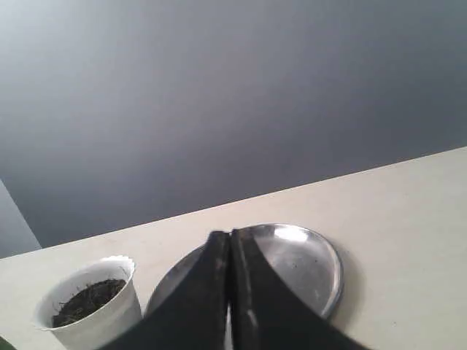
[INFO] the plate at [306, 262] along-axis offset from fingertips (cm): 29.4
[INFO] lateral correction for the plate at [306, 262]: right
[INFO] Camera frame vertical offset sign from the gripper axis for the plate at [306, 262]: down
